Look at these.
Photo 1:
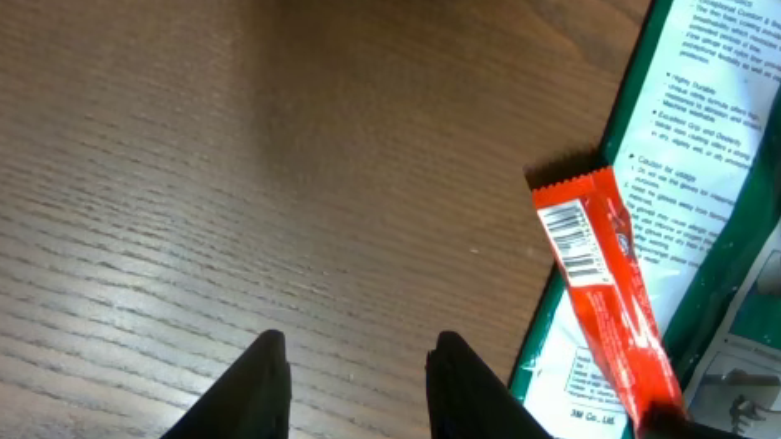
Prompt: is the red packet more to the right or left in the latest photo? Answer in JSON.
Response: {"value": "right"}

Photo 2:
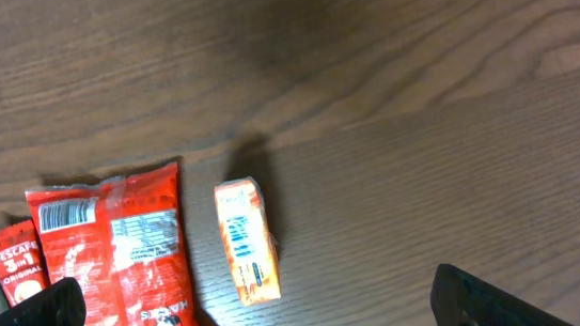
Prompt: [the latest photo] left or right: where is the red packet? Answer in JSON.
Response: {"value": "left"}

